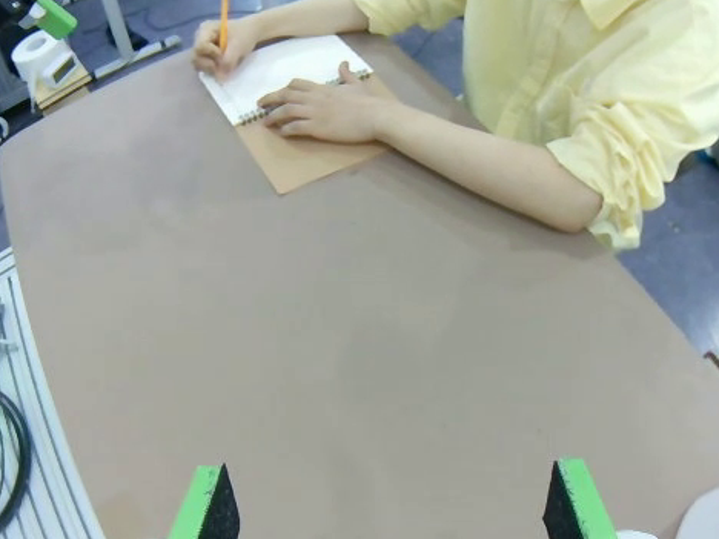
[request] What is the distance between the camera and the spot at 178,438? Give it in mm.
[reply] 475 millimetres
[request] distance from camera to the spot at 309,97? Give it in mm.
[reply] 662 millimetres
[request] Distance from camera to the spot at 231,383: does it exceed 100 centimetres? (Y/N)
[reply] N
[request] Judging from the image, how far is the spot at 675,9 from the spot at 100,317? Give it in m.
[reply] 0.689 metres
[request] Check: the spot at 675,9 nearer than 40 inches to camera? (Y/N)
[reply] Y
